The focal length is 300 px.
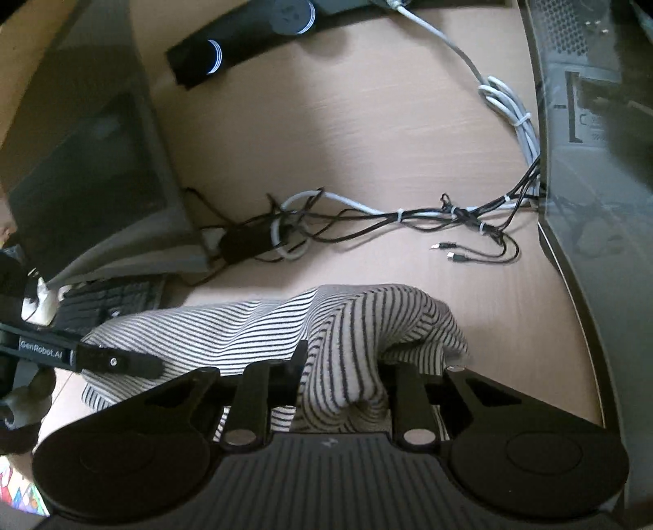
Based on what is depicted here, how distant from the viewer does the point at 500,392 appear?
0.071 meters

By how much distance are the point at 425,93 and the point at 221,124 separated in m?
0.301

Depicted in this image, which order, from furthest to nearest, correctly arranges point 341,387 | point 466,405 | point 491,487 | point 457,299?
point 457,299
point 341,387
point 466,405
point 491,487

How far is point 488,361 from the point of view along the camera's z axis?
0.748 ft

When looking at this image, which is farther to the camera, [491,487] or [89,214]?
[89,214]

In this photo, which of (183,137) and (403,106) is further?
(183,137)

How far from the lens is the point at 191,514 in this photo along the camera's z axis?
0.034 meters

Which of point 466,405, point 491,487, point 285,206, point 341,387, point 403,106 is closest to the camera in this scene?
point 491,487

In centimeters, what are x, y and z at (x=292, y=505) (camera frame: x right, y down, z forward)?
(-0.6, 3.8, 3.9)

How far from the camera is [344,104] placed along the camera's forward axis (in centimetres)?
35.6

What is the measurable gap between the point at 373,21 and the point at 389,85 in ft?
0.292

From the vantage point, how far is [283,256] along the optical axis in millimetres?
419

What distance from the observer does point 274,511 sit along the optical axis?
3.8cm

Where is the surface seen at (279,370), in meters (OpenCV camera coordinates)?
(-0.016, 0.030, 0.090)

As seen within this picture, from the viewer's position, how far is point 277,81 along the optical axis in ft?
1.156

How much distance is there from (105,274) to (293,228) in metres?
0.320

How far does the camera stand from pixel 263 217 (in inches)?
19.67

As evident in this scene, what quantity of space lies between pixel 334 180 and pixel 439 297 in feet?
0.760

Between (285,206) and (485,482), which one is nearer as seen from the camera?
(485,482)

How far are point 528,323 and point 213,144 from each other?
0.495m

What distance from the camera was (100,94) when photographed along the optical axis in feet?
0.676

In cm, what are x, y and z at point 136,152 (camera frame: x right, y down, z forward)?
(-19.3, -12.2, 24.2)

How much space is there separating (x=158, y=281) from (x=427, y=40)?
19.75 inches
